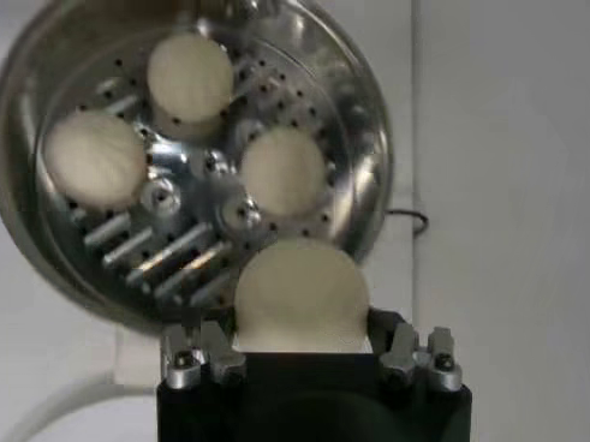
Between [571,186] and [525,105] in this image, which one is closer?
[571,186]

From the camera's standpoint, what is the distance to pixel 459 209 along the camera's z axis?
1.592ft

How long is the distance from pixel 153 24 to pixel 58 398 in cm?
40.0

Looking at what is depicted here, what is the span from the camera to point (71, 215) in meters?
0.321

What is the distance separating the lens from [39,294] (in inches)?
16.93

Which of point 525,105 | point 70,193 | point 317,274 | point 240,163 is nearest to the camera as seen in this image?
point 317,274

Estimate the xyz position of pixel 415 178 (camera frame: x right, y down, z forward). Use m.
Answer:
(0.176, -0.062, 0.584)

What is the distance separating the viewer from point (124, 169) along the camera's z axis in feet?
0.999

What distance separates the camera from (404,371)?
0.479 ft

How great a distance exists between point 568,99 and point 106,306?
16.72 inches

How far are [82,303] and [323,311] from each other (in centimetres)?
15.6

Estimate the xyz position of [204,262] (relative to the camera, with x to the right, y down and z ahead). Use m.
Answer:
(-0.079, 0.036, 0.343)

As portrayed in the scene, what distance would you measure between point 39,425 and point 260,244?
31.5cm

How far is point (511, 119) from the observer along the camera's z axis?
42.6cm

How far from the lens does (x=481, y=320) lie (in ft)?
1.386

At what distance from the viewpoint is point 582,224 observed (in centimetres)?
33.3

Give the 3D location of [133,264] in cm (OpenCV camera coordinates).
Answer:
(-13.6, 3.7, 32.7)

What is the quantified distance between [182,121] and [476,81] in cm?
36.0

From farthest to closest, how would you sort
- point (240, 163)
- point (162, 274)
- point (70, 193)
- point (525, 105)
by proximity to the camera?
1. point (525, 105)
2. point (240, 163)
3. point (162, 274)
4. point (70, 193)

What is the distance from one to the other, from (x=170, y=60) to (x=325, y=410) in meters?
0.300

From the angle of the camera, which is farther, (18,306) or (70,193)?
(18,306)

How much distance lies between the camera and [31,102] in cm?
29.9
